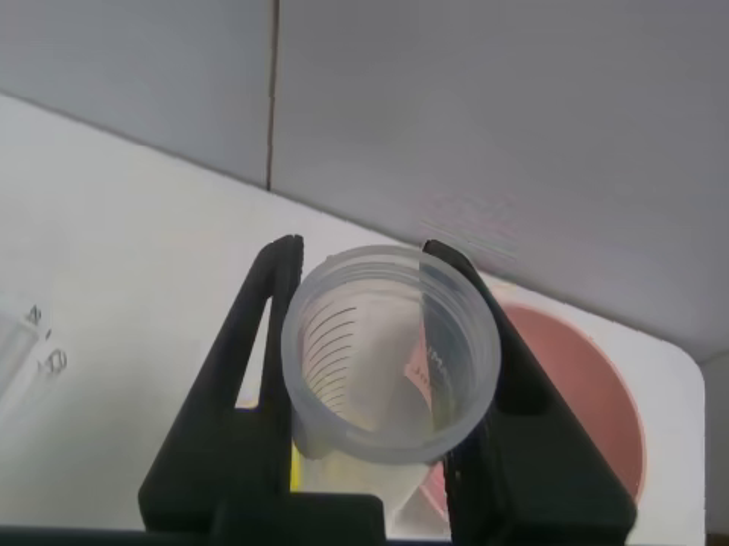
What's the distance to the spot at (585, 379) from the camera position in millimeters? Around 334 mm.
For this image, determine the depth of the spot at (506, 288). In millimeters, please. Close to 416 mm.
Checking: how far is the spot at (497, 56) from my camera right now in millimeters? Close to 254 mm.
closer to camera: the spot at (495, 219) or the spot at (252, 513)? The spot at (252, 513) is closer.
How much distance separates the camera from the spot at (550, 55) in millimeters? Close to 246 mm.
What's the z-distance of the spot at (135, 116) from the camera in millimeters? It's 379 mm away.
